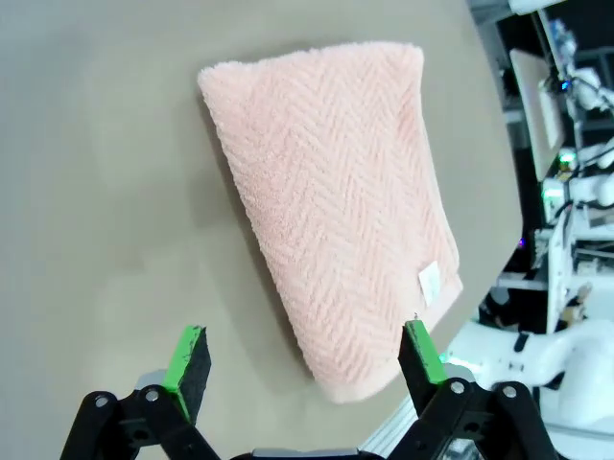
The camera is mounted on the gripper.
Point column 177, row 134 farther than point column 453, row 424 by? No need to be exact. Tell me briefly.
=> I'd say 14 cm.
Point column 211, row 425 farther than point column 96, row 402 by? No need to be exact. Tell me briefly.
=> I'd say 15 cm.
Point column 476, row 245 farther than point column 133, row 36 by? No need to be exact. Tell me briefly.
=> I'd say 33 cm.
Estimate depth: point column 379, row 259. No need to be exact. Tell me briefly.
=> It's about 27 cm away.
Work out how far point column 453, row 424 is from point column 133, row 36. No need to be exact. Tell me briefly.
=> Approximately 28 cm.
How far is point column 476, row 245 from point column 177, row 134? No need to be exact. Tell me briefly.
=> Roughly 48 cm in a straight line.
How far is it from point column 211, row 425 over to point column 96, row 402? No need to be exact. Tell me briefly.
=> Roughly 17 cm.
